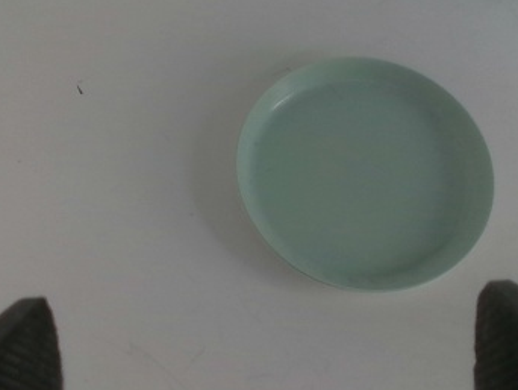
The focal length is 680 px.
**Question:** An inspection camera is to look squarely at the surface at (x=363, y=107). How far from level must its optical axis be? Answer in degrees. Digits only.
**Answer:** 75

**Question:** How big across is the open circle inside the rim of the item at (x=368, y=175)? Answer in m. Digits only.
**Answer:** 0.18

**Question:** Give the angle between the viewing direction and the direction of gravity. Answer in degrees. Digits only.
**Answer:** 26

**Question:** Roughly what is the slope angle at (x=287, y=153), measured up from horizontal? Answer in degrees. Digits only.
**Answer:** 7

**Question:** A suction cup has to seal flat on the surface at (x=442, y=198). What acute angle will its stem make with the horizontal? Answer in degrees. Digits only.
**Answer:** 70

